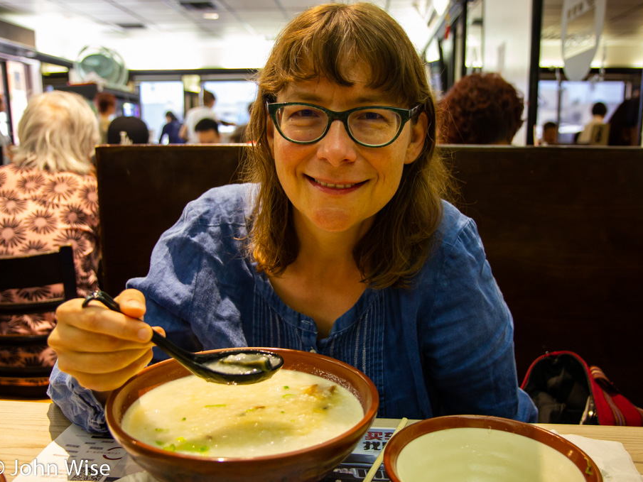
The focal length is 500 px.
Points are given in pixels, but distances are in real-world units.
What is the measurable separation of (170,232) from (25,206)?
3.58 ft

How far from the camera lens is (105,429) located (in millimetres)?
804

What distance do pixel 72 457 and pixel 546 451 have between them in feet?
2.15

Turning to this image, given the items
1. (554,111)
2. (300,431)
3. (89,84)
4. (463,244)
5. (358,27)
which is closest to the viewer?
(300,431)

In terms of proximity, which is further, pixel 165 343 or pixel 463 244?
pixel 463 244

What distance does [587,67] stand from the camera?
3202 millimetres

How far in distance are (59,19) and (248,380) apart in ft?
36.5

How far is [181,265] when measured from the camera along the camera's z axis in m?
1.06

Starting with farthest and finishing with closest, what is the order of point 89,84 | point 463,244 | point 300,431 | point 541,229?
point 89,84 → point 541,229 → point 463,244 → point 300,431

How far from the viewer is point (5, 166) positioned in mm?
2039

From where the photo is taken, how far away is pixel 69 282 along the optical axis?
156cm

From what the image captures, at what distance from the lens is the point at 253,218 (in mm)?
1167

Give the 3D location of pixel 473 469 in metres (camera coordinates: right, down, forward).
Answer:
(0.18, 0.27, 0.59)

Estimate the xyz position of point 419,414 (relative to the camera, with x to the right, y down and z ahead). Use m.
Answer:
(0.20, 0.36, 1.03)

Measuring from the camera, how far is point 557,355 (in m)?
1.40

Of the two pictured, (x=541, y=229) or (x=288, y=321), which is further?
(x=541, y=229)

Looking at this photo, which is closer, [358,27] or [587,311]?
[358,27]

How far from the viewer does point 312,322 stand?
104 centimetres

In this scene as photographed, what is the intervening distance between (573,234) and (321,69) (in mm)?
1293

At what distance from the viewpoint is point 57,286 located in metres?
1.84

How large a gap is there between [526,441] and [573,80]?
3.44 metres

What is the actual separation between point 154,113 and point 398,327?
1362 centimetres

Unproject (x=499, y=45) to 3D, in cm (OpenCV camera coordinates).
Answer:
(172, -189, 479)
